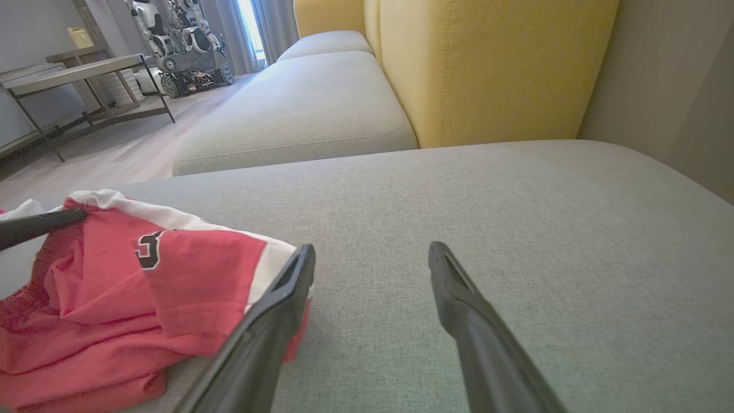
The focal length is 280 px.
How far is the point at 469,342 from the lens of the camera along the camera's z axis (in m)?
0.07

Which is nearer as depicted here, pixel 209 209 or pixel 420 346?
pixel 420 346

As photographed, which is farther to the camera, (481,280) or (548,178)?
(548,178)

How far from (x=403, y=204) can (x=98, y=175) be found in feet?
6.25

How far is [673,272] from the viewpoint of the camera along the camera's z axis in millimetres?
208

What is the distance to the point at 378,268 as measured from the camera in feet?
0.77

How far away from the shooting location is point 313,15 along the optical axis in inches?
95.18

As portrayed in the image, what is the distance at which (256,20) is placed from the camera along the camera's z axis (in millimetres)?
3083

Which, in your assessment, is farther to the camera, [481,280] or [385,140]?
[385,140]

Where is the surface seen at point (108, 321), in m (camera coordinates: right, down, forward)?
(-0.173, 0.062, 0.182)

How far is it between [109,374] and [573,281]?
0.32 m

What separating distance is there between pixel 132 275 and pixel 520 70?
23.34 inches

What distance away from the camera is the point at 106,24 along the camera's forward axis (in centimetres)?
265.8

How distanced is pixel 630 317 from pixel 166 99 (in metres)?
3.65

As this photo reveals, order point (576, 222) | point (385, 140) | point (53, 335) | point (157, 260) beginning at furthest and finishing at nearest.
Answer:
point (385, 140) → point (576, 222) → point (53, 335) → point (157, 260)

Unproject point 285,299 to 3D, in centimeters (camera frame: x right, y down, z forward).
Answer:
(-2.4, 2.0, 8.1)

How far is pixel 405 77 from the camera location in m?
0.73

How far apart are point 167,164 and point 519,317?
69.34 inches

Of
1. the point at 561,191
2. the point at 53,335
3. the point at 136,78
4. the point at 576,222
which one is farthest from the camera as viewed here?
the point at 136,78

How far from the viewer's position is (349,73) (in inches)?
37.85

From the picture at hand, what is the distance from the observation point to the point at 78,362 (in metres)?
0.17

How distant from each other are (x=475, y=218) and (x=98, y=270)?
315 mm

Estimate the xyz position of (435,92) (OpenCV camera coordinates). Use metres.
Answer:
(0.128, -0.257, 0.527)
